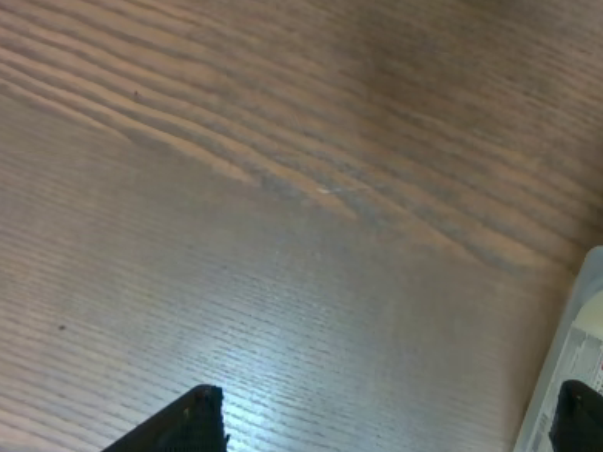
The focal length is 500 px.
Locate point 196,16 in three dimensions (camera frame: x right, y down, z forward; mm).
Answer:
(-58, -119, 298)

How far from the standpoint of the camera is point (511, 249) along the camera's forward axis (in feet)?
0.933

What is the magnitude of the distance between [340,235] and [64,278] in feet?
0.520

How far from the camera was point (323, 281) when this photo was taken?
29.4 cm

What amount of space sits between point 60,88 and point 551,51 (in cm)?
28.4

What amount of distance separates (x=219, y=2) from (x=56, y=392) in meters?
0.242

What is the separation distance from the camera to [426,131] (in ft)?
0.944

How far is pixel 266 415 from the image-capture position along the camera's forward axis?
298 millimetres

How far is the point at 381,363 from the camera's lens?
0.292 meters

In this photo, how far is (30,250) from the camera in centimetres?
30.7

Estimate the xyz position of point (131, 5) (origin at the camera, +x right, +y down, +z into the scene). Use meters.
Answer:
(-0.094, -0.125, 0.301)

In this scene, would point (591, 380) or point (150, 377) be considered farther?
point (150, 377)

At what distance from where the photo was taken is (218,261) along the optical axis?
29.9cm

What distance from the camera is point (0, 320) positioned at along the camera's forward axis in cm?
30.9

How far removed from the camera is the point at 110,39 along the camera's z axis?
302 millimetres

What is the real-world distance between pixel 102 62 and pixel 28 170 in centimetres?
7.4

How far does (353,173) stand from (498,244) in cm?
9.6

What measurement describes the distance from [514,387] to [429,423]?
0.056m

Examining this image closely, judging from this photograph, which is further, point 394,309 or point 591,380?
point 394,309

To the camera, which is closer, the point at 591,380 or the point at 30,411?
the point at 591,380

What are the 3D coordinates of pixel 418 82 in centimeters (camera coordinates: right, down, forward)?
(6.9, -8.4, 28.8)
